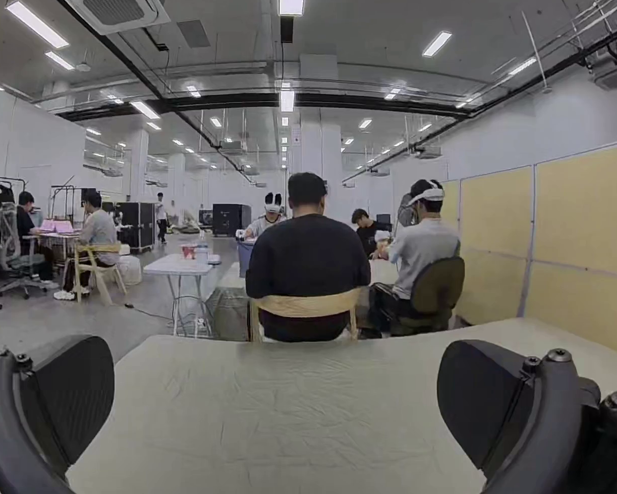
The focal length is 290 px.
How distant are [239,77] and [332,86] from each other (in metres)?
2.292

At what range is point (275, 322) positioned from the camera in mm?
1331

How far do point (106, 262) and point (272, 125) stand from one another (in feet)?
18.890

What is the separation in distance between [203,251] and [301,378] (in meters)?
1.156

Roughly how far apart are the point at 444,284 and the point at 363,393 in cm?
107.6

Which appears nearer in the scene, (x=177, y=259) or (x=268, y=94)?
(x=177, y=259)

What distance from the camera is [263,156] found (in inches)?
289.90

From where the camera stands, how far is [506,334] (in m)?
1.192

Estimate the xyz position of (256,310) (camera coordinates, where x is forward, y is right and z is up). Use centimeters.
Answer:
(140.5, -25.2, -32.2)

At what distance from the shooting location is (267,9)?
4.056m

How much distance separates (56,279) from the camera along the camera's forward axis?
2.825 metres

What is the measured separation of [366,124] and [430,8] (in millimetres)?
3793

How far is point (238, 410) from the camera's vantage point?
0.778m

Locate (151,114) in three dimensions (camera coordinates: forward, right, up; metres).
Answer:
(5.441, -3.616, 2.971)

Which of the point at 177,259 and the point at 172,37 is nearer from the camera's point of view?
the point at 177,259

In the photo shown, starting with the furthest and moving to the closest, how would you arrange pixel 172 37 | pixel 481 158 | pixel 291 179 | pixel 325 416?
pixel 481 158 > pixel 172 37 > pixel 291 179 > pixel 325 416

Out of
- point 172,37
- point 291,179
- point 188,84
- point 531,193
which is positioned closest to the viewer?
point 291,179

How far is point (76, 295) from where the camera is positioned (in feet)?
8.632

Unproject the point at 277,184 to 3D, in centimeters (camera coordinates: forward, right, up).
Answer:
(749.9, -82.9, 165.2)

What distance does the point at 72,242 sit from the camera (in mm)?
2741

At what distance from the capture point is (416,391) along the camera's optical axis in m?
0.873

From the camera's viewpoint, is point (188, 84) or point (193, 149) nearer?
point (188, 84)

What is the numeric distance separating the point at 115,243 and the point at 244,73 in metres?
5.269
